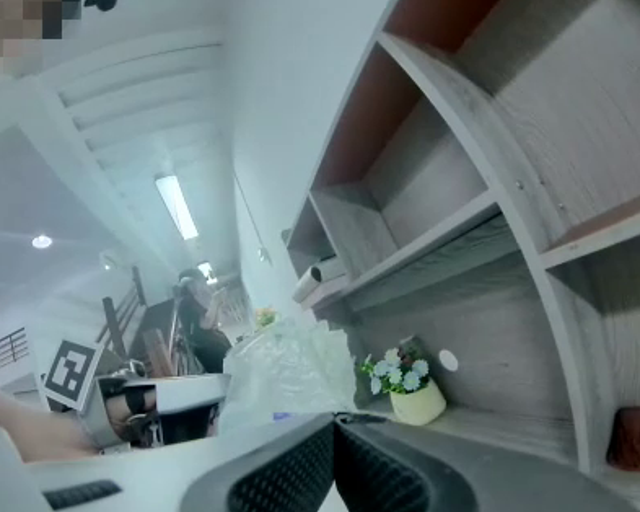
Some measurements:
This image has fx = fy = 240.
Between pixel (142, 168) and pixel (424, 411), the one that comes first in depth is pixel (424, 411).
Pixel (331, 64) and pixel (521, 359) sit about 70.8cm from each other.
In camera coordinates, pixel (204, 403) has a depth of 19.4cm.
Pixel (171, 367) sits 205.8cm from the camera.
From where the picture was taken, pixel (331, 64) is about 51.5cm away.
